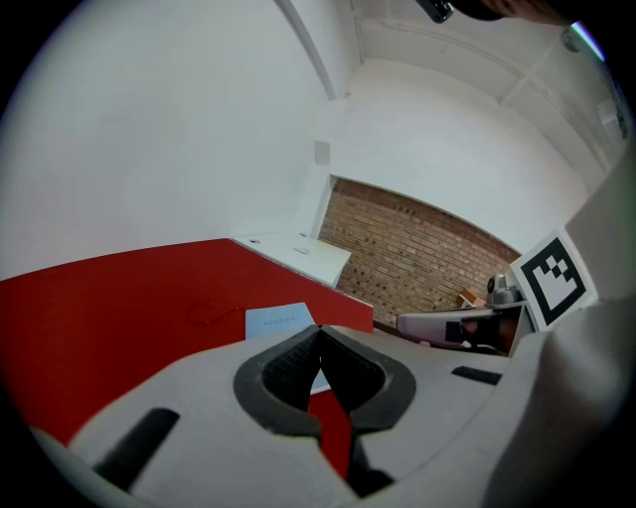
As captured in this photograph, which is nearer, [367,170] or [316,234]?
[367,170]

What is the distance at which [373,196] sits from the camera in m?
1.449

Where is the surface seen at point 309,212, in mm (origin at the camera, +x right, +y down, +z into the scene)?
(-93, -402, 1447)

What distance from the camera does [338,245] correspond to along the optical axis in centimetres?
164.5

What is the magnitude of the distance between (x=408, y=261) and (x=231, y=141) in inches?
67.17

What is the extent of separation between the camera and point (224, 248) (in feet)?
2.032

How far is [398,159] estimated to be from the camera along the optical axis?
1.181 m

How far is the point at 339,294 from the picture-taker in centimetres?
56.9

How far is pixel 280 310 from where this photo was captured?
355mm

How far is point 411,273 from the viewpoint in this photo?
142.1 centimetres

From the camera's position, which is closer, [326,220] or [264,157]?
[264,157]

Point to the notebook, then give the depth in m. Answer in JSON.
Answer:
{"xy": [280, 320], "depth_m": 0.321}

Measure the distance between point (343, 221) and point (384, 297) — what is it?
0.950 meters

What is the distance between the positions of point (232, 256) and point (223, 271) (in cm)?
13.4

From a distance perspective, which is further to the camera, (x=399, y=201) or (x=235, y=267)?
(x=399, y=201)

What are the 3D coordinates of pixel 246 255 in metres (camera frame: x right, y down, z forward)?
(-0.323, 0.009, 0.634)

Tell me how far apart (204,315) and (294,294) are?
0.890 feet

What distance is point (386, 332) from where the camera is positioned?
63.12 inches
